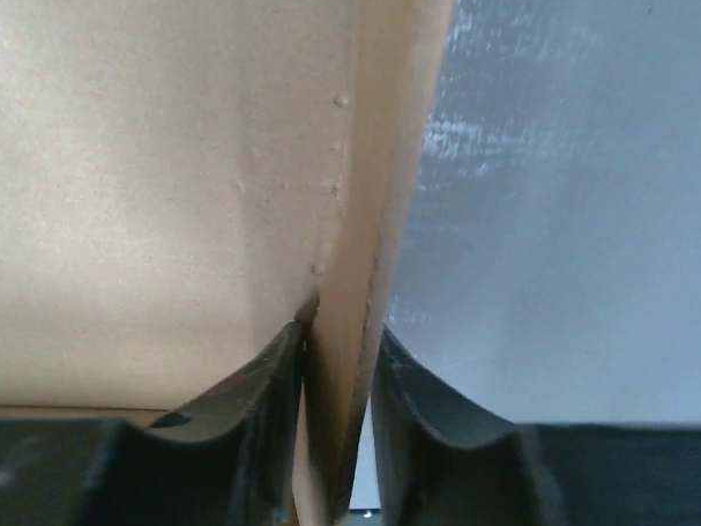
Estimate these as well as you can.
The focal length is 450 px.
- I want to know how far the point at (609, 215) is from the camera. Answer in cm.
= 14
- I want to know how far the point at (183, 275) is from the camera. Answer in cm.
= 14
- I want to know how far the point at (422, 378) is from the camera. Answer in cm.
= 10
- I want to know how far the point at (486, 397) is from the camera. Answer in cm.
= 18
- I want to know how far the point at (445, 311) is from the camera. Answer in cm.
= 15
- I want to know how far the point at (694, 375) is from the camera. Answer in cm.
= 18
